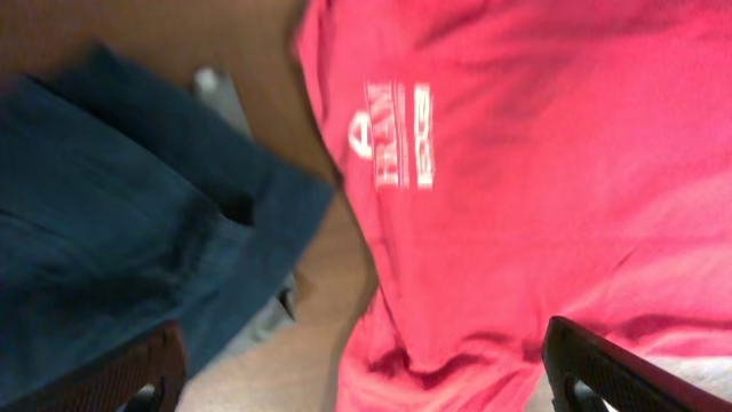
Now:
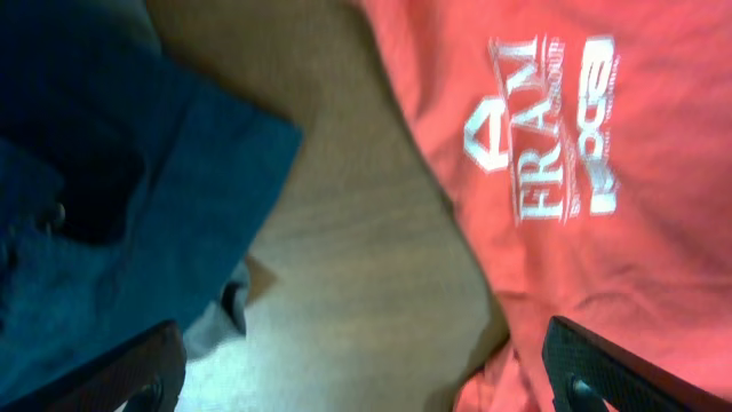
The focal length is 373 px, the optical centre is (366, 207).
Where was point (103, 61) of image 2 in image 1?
[232, 150]
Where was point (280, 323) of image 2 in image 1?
[315, 320]
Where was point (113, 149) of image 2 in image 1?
[237, 193]
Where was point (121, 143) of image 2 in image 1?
[240, 190]
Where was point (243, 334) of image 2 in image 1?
[293, 320]
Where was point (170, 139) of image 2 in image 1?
[263, 190]
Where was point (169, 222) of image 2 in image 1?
[259, 237]
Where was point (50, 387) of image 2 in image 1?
on the gripper
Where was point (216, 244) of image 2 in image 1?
[283, 253]
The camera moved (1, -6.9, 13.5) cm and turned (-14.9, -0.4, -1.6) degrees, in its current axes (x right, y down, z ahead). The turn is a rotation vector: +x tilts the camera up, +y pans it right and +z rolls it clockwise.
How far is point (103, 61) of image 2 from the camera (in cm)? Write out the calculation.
In image 1: (232, 150)
Lens distortion: small
Without the rotation = (232, 150) rotated by (14.9, 0.4, 1.6) degrees = (228, 40)
Shift in x = 228 - 103 = 125 px
Pixels from centre = 228 - 366 = -138 px
Depth = (focal length × move right - pixels from centre × move ahead) / shift = (373 × 1 - (-138) × 13.5) / 125 = (373 - (-1863)) / 125 = 2236 / 125 = 17.9 cm
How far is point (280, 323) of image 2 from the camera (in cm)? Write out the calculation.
In image 1: (315, 320)
Lens distortion: small
Without the rotation = (315, 320) rotated by (14.9, 0.4, 1.6) degrees = (318, 218)
Shift in y = 218 - 323 = -105 px
Pixels from centre = 218 - 207 = 11 px
Depth = (focal length × move down - pixels from centre × move ahead) / shift = (373 × (-6.9) - 11 × 13.5) / (-105) = (-2573.7 - 148.5) / (-105) = -2722.2 / (-105) = 25.9 cm
